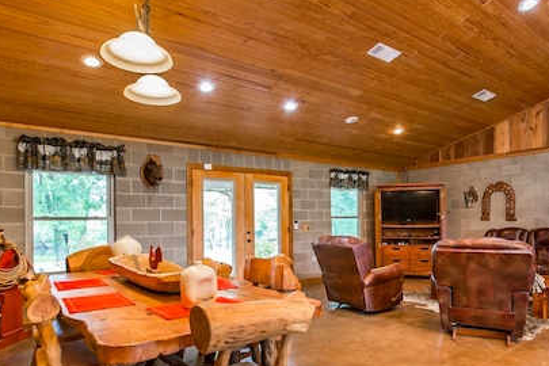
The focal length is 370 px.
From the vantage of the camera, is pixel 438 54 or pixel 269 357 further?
pixel 438 54

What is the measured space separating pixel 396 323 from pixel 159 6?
12.1 feet

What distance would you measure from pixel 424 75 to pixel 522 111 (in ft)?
9.00

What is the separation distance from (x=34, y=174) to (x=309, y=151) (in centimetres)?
385

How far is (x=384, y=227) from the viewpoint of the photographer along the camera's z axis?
23.1 feet

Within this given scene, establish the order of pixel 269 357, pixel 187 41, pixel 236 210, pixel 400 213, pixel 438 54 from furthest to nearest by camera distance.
1. pixel 400 213
2. pixel 236 210
3. pixel 438 54
4. pixel 187 41
5. pixel 269 357

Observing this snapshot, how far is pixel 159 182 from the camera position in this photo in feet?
17.1

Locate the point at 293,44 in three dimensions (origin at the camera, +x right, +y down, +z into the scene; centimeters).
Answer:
(20, -130, 366)

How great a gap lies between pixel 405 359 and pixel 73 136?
4.47 metres

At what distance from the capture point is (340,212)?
719 centimetres

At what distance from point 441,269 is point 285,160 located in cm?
360

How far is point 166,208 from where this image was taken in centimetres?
530

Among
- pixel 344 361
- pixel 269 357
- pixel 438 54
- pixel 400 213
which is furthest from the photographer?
pixel 400 213

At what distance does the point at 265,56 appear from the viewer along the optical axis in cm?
380

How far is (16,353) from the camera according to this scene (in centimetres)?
337

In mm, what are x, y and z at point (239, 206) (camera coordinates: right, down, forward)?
(-523, 394, 5905)

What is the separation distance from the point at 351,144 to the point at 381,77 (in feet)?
6.52

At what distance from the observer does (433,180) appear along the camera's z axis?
734cm

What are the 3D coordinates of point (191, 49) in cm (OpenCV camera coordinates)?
(-72, -119, 357)

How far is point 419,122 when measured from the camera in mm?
5839

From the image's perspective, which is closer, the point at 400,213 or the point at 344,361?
the point at 344,361

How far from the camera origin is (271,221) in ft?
20.5
